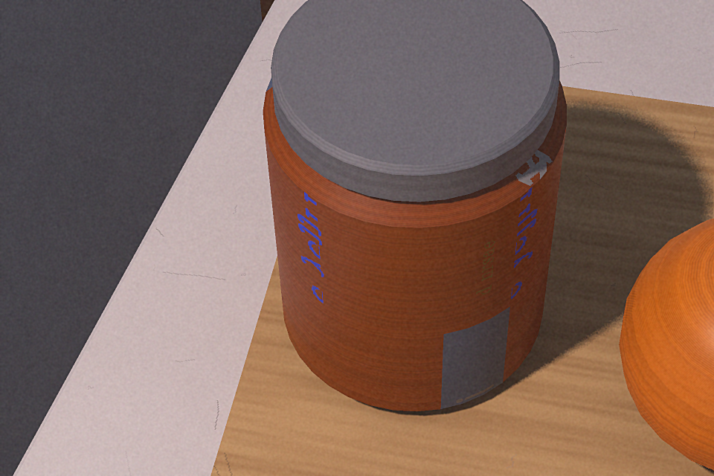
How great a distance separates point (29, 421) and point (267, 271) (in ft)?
1.439

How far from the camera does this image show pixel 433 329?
0.465 meters

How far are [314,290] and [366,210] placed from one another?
0.051 m

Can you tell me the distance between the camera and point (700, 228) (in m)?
0.471

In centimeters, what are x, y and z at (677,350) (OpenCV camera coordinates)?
(9.2, 3.2, 44.9)

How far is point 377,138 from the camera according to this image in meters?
0.418

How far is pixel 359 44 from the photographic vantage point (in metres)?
0.440

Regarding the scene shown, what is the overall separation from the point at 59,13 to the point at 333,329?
0.414 meters

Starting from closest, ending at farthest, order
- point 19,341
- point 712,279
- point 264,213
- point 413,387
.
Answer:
point 712,279 → point 413,387 → point 264,213 → point 19,341

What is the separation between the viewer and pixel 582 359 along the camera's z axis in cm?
51.9

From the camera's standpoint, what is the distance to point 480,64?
434 mm

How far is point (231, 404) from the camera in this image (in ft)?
1.678

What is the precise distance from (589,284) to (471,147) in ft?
0.450

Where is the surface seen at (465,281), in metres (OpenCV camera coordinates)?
(0.031, 0.012, 0.449)

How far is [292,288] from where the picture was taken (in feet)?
1.589

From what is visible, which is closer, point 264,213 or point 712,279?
point 712,279

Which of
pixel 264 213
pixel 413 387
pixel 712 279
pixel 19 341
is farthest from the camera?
pixel 19 341

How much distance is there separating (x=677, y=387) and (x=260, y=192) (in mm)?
181

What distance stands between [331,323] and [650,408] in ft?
0.324

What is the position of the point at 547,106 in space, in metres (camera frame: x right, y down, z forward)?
(0.052, -0.036, 0.426)

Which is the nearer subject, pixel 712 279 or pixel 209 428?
pixel 712 279

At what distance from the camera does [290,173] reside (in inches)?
17.19

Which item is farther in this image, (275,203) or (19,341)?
(19,341)
